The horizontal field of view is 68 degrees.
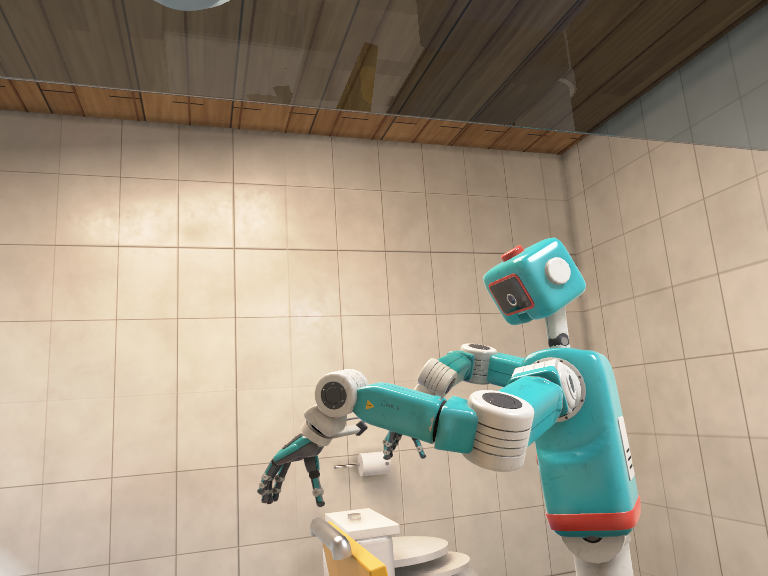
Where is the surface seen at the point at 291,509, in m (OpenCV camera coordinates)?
(-0.410, 0.981, 2.528)

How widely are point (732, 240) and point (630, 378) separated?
867mm

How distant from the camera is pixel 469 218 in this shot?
10.231 feet

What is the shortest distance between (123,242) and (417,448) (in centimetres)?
198.3

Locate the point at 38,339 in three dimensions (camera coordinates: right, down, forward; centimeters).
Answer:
(-143.8, 21.4, 237.6)

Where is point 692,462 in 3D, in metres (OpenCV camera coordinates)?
(1.352, 0.765, 2.500)

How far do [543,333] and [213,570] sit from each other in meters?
1.970

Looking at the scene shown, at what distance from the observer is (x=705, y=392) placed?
2435mm

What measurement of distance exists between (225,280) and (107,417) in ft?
2.500

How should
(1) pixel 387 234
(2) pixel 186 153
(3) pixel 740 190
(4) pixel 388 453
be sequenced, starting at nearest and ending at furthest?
1. (4) pixel 388 453
2. (3) pixel 740 190
3. (2) pixel 186 153
4. (1) pixel 387 234

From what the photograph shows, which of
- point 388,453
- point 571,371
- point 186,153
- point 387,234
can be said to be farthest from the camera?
point 387,234

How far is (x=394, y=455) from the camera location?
2.716 meters

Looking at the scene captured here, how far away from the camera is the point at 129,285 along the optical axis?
2526 mm

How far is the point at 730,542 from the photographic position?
7.615 ft

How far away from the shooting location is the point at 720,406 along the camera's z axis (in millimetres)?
2365

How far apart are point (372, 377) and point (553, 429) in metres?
1.853

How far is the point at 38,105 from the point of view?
8.247 feet

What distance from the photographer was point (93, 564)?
89.15 inches

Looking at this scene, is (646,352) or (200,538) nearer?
(200,538)

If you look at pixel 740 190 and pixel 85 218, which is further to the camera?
pixel 85 218

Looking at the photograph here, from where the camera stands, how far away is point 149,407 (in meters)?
2.445

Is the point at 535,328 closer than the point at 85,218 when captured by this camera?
No

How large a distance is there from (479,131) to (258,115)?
3.779ft
